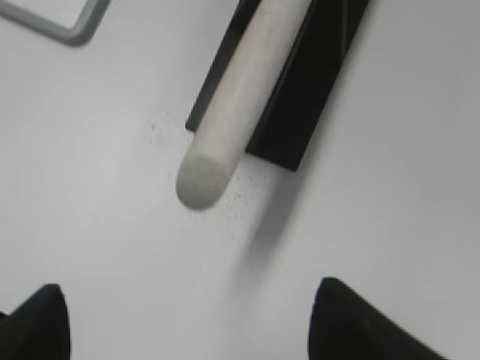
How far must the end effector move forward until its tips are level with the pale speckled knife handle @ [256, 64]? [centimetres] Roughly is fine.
8 centimetres

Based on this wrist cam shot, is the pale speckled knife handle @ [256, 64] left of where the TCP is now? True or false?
False

